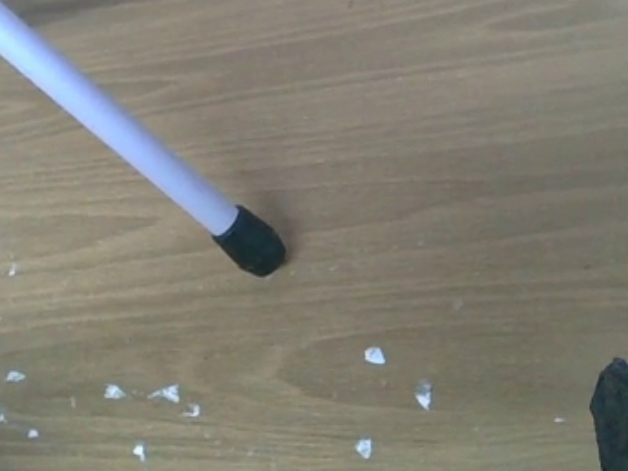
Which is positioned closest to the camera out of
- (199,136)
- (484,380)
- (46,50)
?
(46,50)

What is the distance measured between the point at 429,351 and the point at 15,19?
179 millimetres

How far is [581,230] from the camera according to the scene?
25.9cm

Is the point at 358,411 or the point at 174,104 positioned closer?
the point at 358,411

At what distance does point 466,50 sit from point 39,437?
0.771 feet

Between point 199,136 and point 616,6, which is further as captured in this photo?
point 199,136

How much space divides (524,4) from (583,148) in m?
0.070

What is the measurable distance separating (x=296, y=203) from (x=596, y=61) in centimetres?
12.9

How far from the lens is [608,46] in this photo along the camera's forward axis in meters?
0.279

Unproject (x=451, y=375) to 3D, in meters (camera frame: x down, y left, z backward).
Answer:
(0.047, -0.046, -0.254)

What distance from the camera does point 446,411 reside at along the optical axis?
25.1 centimetres

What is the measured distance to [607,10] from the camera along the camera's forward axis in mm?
285

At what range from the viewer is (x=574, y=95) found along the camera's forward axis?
0.276 metres

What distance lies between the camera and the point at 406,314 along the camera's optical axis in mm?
265

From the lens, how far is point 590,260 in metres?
0.254

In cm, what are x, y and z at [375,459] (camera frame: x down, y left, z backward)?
(7.5, -2.0, -25.1)

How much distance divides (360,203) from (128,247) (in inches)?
4.04

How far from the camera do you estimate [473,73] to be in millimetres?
291

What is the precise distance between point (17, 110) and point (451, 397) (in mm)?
254

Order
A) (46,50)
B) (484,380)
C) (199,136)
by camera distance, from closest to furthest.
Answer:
(46,50)
(484,380)
(199,136)

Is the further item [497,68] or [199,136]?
[199,136]

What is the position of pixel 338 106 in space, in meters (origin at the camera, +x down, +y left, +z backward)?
(-0.055, -0.010, -0.303)

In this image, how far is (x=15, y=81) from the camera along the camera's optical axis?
14.26 inches
